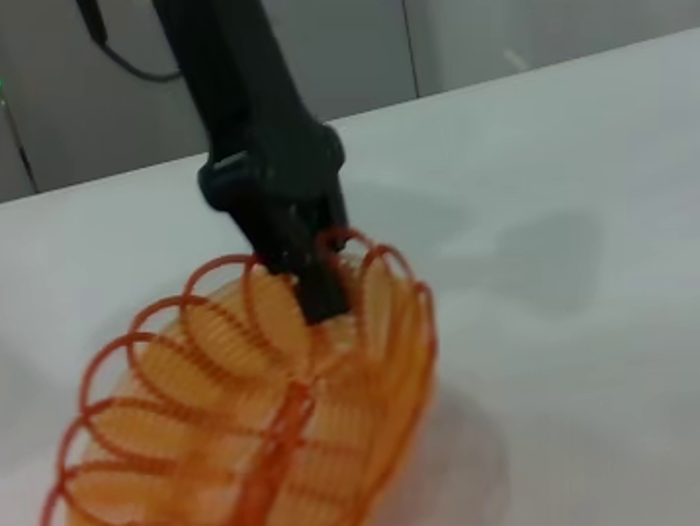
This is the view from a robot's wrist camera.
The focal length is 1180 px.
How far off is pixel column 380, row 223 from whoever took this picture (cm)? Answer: About 68.0 cm.
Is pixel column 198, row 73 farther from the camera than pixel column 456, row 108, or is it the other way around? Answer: Pixel column 456, row 108.
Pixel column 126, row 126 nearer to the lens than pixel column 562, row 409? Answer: No.
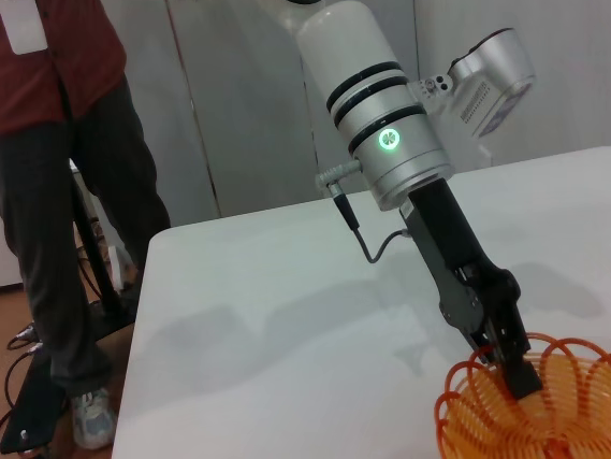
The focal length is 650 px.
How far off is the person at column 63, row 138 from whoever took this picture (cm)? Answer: About 139.4 cm.
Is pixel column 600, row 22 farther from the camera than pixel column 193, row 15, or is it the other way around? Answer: Pixel column 193, row 15.
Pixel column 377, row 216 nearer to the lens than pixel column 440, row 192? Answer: No.
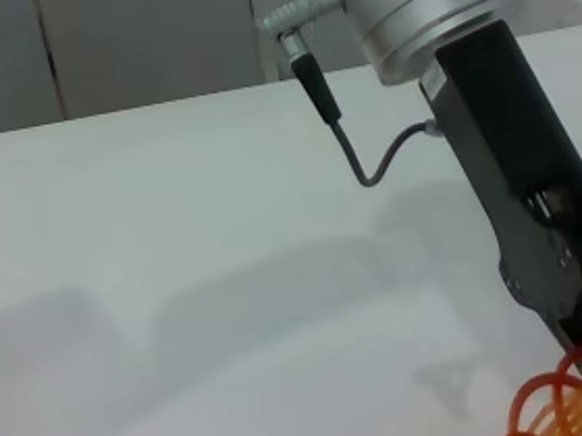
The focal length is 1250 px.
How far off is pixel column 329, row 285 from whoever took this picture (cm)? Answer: About 60.5 cm.
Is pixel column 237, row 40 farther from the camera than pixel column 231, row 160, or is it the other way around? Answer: Pixel column 237, row 40.
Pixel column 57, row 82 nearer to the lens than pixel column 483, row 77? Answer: No.
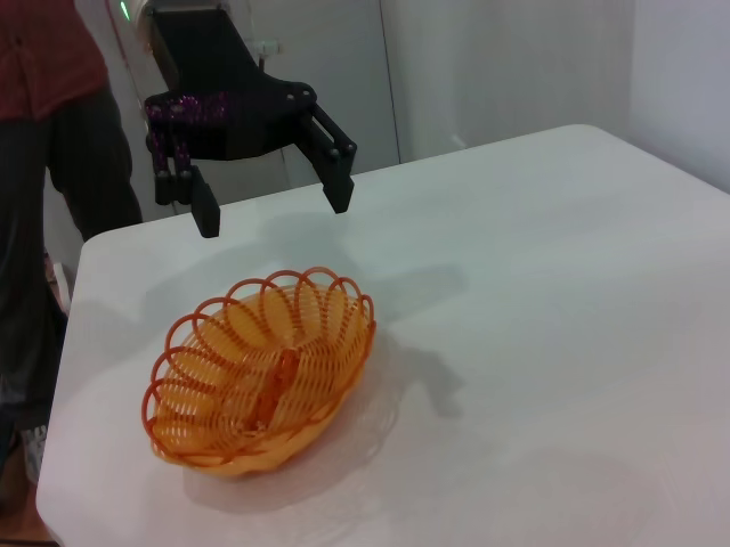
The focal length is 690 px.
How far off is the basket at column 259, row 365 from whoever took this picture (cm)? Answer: About 49.2 cm.
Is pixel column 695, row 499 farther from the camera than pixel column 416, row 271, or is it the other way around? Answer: Pixel column 416, row 271.
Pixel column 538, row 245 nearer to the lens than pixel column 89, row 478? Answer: No.
